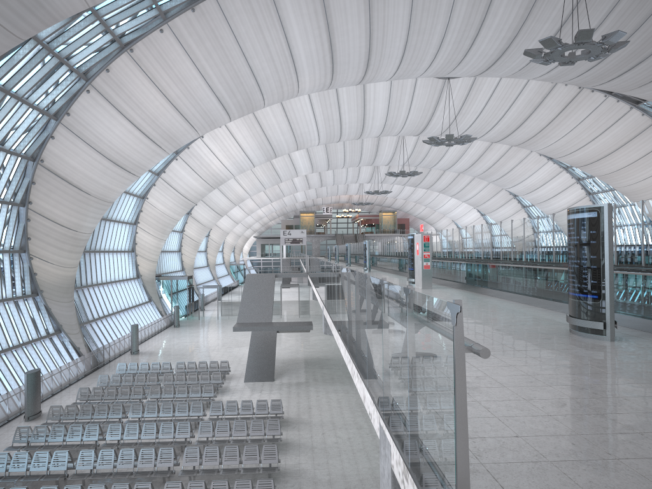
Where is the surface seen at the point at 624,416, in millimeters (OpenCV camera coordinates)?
(2257, 1300, 4263)

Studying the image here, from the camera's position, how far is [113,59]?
24.5 metres

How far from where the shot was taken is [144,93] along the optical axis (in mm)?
26700

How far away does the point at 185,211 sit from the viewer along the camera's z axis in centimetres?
4962

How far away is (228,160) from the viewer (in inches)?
1835

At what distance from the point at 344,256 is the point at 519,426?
192ft

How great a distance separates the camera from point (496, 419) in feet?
13.9

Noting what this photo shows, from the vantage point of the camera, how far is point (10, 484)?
15.4 metres

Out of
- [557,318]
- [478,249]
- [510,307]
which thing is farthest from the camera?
[478,249]

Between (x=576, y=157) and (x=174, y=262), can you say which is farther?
(x=174, y=262)

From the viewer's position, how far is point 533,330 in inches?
346

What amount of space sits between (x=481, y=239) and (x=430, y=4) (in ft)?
41.3

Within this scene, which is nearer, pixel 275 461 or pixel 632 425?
pixel 632 425

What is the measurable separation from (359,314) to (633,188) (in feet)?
176

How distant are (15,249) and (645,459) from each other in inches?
1156

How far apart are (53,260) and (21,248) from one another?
5.98 ft

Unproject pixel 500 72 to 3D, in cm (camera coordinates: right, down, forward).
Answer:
(1058, -1047, 3432)

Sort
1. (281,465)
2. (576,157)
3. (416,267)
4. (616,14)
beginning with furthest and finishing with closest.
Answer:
(576,157) → (616,14) → (416,267) → (281,465)

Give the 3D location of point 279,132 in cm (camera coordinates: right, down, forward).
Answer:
(-375, -914, 4592)

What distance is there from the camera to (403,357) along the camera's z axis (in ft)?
11.2

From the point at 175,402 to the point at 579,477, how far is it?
22538 mm

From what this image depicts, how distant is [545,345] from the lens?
7.44 m

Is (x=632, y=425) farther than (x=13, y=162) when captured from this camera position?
No
